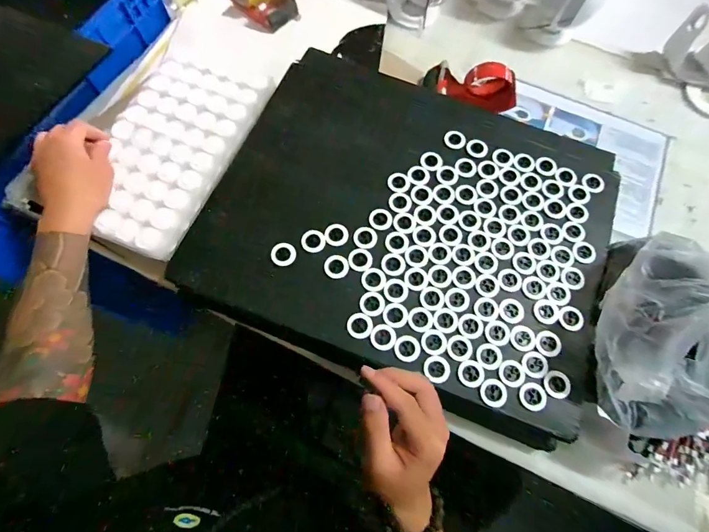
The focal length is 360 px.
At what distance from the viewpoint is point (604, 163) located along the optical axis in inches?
20.55

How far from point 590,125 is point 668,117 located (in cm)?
14.6

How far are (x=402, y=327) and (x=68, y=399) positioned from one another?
375mm

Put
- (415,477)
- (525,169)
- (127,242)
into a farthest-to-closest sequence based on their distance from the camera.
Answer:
(525,169), (127,242), (415,477)

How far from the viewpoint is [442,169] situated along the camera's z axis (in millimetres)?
485

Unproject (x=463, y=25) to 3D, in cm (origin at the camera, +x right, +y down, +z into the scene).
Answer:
(19.8, -43.4, 65.2)

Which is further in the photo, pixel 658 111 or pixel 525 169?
pixel 658 111

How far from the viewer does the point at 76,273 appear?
40.8 cm

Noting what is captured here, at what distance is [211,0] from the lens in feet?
2.058

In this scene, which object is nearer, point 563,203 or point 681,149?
point 563,203

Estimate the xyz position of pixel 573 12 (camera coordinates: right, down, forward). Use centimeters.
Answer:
(36.0, -41.7, 59.5)

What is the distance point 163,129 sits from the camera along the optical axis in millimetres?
492

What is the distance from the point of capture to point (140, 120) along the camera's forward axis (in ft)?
1.618

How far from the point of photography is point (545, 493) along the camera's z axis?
1.716 feet

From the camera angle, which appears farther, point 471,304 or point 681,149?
point 681,149

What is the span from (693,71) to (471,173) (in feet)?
1.787

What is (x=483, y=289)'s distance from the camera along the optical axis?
0.435m

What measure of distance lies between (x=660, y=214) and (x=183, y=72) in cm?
74.8

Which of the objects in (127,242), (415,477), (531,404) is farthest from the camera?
(127,242)

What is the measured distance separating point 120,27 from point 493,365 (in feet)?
2.395

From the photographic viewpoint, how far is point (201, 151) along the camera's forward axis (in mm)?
484

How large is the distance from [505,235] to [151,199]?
45.2 cm

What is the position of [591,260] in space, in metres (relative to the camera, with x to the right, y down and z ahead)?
(0.294, -0.008, 0.454)
